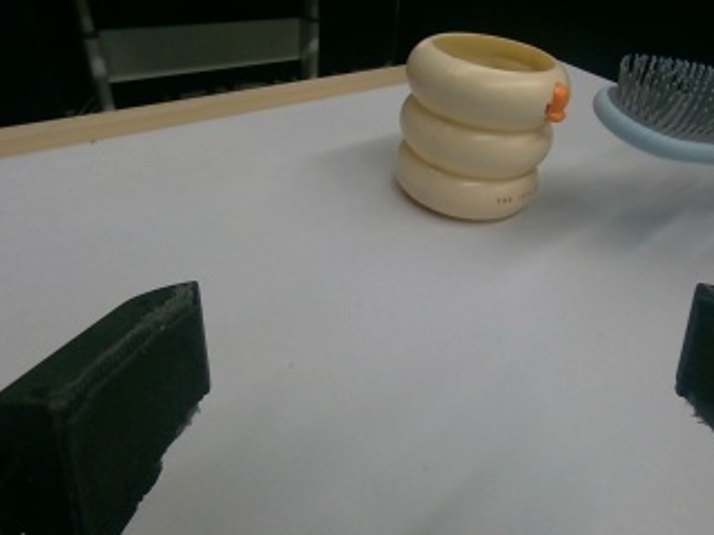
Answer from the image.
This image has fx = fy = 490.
<question>Let me know how far beyond point [112, 306] point [587, 257] sits along the viewing direction. Answer in m. No need to be exact. Reply in plain English.</question>
<answer>Around 0.06 m deeper.</answer>
<question>distance from camera to point [213, 197]? Answer in m. No need to be exact. Reply in plain English.</question>
<answer>It's about 0.32 m away.</answer>
<question>Please compare point [648, 464] and point [659, 277] and say which is nearer to the camera. Reply in plain English.</question>
<answer>Looks like point [648, 464].</answer>
<question>Identify whichever of point [222, 34] and point [12, 333] lies farther from the camera. Reply in plain English.</question>
<answer>Point [222, 34].</answer>
<question>Please determine how far apart point [659, 277] and point [587, 257] are. Answer in m. No need to be exact. Reply in plain English.</question>
<answer>About 0.05 m, straight-line.</answer>
